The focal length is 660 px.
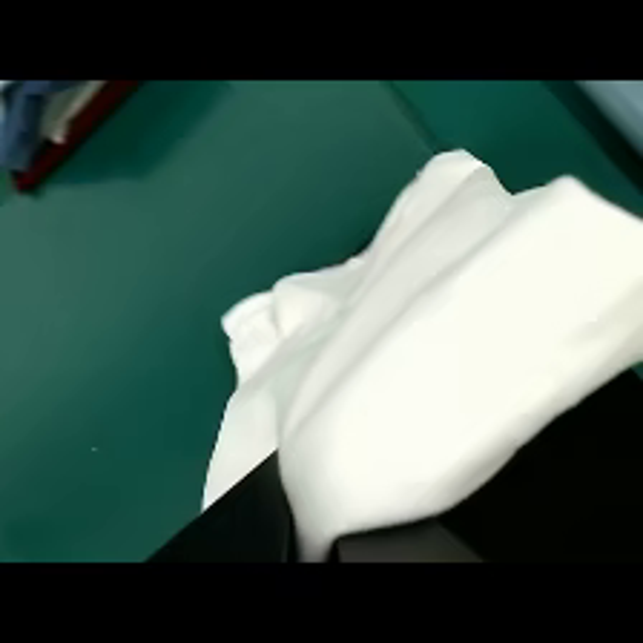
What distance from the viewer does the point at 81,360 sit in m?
0.531

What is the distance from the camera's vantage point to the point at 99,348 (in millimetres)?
527

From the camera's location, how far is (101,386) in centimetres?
52.2

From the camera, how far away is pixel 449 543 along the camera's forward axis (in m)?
0.112

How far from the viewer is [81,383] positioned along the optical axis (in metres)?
0.528

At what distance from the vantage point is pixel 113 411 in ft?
1.692

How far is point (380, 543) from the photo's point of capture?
0.113m
